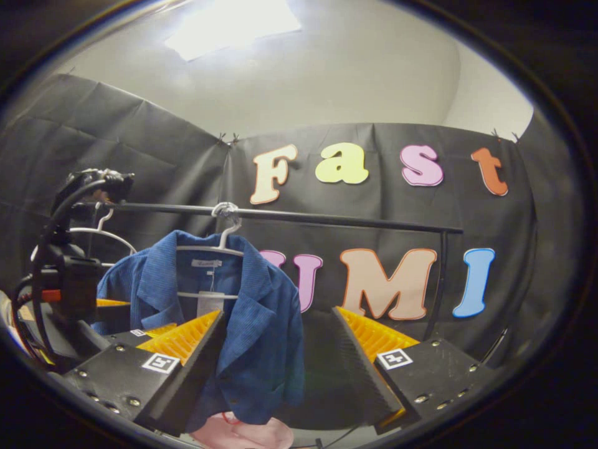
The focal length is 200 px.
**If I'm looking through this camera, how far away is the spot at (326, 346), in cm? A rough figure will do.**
It's roughly 63 cm from the lens.

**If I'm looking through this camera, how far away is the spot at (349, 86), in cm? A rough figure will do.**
It's roughly 94 cm from the lens.

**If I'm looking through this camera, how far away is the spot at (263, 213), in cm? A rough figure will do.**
It's roughly 35 cm from the lens.

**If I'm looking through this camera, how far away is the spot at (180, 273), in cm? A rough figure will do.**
It's roughly 27 cm from the lens.

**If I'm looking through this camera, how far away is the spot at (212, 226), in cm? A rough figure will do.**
It's roughly 101 cm from the lens.

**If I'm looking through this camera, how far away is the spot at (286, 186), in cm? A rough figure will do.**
It's roughly 92 cm from the lens.

